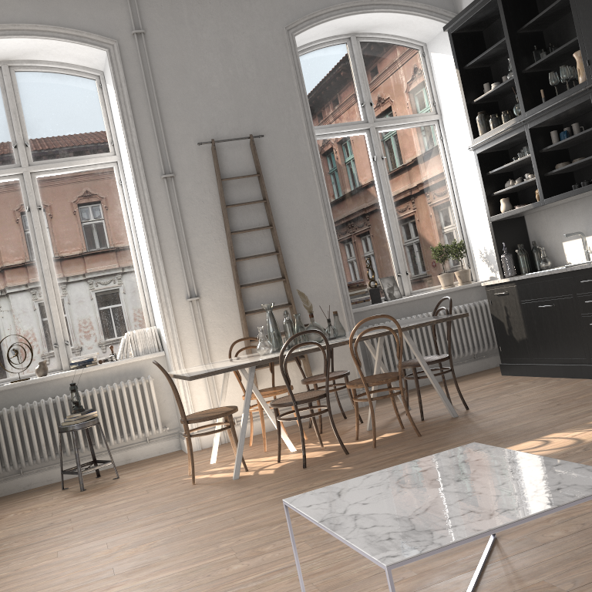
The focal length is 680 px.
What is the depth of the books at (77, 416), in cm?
573.8
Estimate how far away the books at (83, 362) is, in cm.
630.4
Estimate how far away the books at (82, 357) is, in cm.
631.9
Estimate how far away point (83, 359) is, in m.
6.28
